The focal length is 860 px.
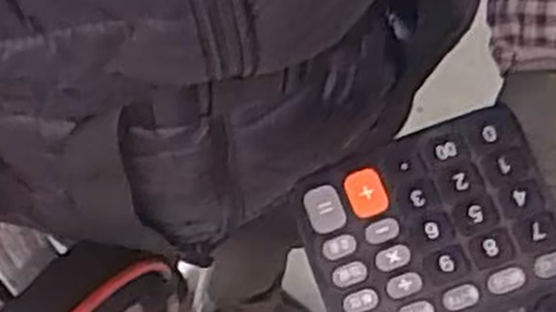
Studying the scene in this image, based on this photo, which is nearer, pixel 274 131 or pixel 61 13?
pixel 61 13

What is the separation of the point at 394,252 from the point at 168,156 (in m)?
0.13

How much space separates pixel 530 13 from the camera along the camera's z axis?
40.0cm

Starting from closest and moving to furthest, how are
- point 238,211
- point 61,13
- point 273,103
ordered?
point 61,13, point 273,103, point 238,211

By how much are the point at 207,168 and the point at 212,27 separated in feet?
0.69

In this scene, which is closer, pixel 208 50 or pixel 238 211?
pixel 208 50

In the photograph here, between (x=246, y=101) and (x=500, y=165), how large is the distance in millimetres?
126

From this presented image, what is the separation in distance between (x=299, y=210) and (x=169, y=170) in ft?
0.26

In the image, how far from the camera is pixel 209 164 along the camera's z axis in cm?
46.9

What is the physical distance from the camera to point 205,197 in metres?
0.50

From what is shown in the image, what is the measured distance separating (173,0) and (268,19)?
0.124ft

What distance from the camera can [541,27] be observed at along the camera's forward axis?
398 millimetres

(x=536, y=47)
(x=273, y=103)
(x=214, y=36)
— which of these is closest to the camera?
(x=214, y=36)

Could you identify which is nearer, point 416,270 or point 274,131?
point 416,270

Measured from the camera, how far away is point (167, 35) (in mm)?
267

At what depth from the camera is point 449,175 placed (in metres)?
0.42

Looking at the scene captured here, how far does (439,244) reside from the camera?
407 millimetres

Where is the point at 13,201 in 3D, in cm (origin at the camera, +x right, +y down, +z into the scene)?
(-15.8, 2.7, 50.1)

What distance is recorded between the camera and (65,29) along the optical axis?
0.26 meters

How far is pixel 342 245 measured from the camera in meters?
0.41

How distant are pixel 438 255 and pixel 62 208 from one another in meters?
0.22

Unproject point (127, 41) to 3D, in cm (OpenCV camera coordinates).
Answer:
(-4.7, -3.6, 26.6)

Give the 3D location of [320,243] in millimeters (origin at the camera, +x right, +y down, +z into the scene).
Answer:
(20, 42, 418)
